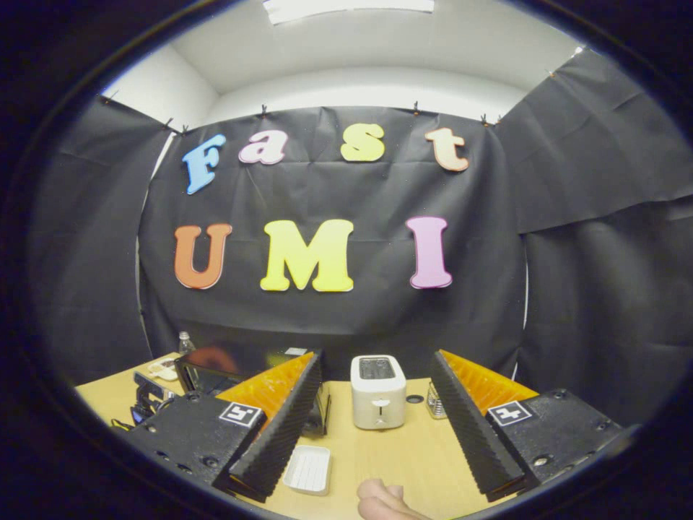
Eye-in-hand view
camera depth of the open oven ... open oven not found
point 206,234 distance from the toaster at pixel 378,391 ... 93.5 centimetres
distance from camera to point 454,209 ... 85.5 centimetres
